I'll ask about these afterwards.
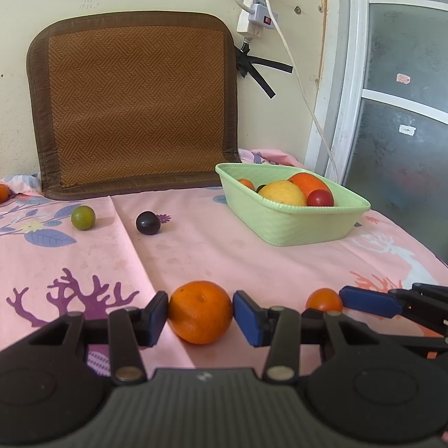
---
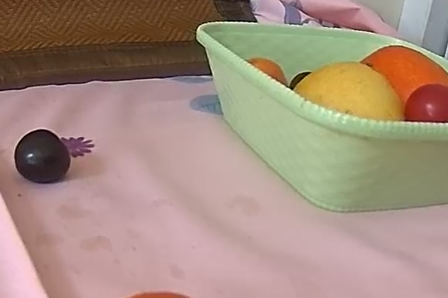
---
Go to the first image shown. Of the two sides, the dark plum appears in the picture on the left.
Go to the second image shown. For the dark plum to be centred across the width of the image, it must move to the right.
